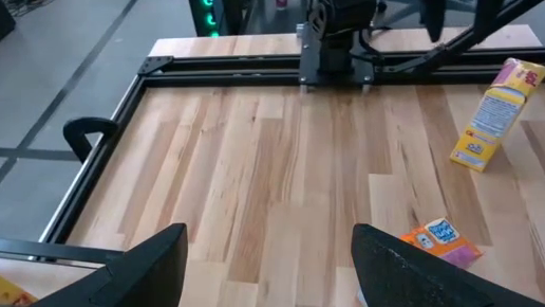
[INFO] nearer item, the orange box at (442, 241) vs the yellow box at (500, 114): the orange box
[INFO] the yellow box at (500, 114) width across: 4.5 cm
